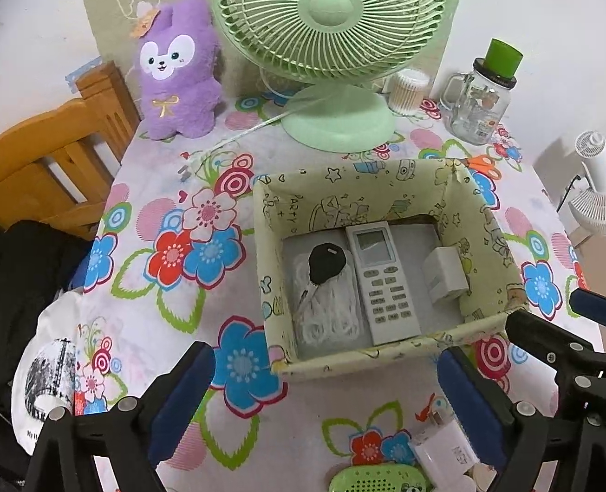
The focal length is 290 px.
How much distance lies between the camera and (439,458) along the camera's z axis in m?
0.173

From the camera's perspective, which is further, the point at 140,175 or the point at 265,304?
the point at 140,175

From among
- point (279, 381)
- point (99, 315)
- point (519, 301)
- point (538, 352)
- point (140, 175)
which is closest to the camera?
point (538, 352)

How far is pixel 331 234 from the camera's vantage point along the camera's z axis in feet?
0.976

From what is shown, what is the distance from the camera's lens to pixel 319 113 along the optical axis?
1.261ft

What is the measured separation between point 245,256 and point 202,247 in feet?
0.174

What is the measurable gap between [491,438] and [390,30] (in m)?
0.279

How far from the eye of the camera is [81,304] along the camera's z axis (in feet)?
0.888

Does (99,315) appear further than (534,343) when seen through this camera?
Yes

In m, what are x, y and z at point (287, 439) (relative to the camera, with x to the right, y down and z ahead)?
(-0.017, 0.170, 0.210)

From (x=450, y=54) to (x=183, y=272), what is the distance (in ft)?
1.815

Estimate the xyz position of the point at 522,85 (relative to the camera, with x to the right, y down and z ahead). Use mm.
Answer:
(465, -365, 408)

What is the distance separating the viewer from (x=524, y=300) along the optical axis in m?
0.167

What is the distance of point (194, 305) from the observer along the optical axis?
0.273m

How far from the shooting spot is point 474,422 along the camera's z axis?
0.066 metres

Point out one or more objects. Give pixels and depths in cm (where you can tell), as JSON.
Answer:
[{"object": "white remote", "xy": [383, 283], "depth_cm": 25.1}, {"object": "purple plush", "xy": [177, 71], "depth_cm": 31.0}, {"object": "white cord", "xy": [328, 317]}, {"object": "white charger", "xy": [445, 277], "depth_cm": 23.7}, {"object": "black key", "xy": [328, 263], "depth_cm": 24.4}, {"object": "green fan", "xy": [325, 33], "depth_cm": 19.8}]

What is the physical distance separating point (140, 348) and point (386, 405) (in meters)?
0.252

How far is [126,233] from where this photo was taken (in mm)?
318
